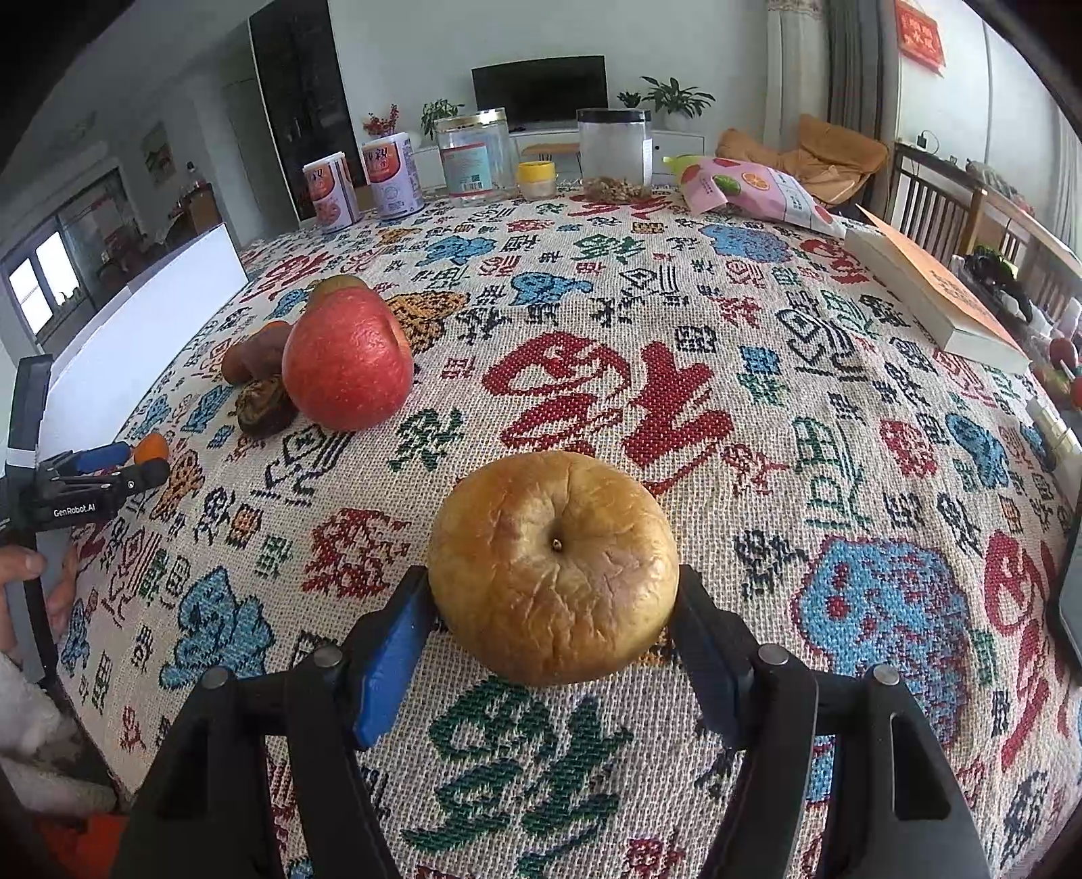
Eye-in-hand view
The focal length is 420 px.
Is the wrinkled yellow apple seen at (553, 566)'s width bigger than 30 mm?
Yep
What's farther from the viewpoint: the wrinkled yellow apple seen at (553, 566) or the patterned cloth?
The patterned cloth
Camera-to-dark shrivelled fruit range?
192 mm
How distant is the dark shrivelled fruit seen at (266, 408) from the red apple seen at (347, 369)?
83 mm
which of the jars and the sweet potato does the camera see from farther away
The jars
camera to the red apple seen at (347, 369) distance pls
155 mm
